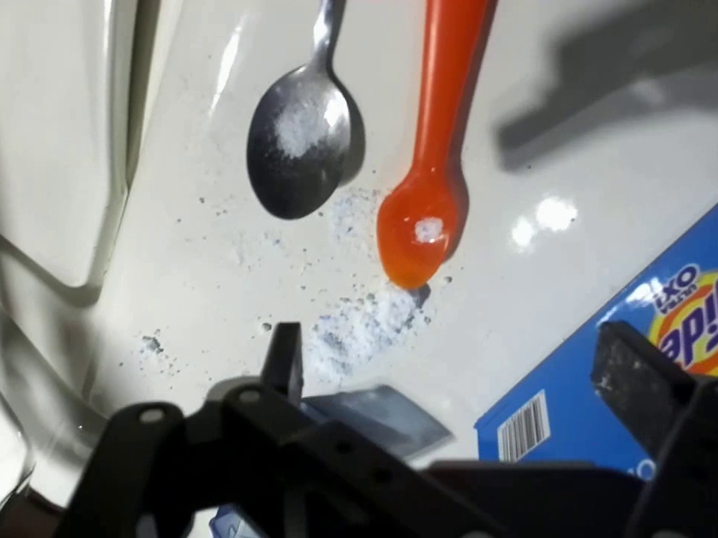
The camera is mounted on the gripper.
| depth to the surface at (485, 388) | 310 millimeters |
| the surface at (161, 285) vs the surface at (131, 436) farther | the surface at (161, 285) |
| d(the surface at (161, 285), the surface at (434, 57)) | 179 millimeters |
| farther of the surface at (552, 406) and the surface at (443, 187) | the surface at (552, 406) |
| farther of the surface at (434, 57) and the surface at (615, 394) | the surface at (434, 57) |
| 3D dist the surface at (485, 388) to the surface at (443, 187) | 137 millimeters |
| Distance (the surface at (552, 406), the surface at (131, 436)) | 211 millimeters |
